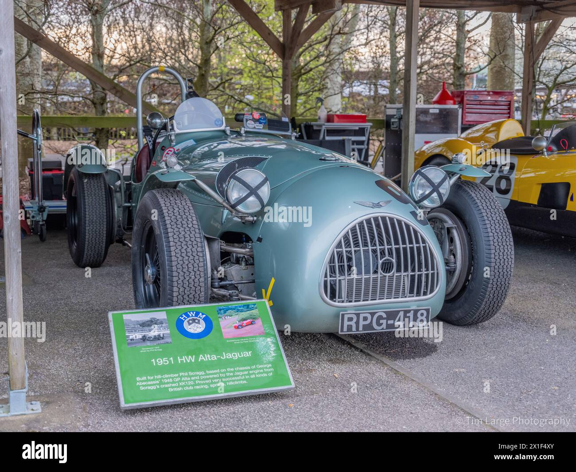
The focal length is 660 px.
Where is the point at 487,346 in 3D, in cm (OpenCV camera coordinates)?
(124, 69, 409)

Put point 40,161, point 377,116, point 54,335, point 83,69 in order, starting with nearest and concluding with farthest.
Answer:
point 54,335
point 40,161
point 83,69
point 377,116

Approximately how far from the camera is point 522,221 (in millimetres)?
6598

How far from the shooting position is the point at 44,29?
38.5 ft

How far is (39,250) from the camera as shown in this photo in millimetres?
6949

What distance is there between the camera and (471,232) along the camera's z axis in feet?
13.9

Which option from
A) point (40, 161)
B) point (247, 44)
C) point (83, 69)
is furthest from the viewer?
point (247, 44)

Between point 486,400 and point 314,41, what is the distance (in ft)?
37.0

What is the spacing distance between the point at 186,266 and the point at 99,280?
2370 mm

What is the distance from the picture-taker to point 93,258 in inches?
235

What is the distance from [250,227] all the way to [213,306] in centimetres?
57

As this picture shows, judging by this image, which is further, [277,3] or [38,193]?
[277,3]

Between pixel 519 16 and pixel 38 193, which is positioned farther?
pixel 519 16

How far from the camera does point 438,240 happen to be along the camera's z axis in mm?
4586

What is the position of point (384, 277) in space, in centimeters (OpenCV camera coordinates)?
(52, 22, 355)

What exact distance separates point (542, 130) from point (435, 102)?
2.23 meters

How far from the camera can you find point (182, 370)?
125 inches

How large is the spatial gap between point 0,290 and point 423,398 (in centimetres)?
364

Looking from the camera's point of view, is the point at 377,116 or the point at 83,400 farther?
the point at 377,116

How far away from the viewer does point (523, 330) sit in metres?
4.42

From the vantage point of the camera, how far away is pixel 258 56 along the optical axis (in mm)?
14109

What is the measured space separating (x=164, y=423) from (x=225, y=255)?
1.48 metres

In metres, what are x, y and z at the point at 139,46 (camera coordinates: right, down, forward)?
(-2.88, -3.68, 12.74)
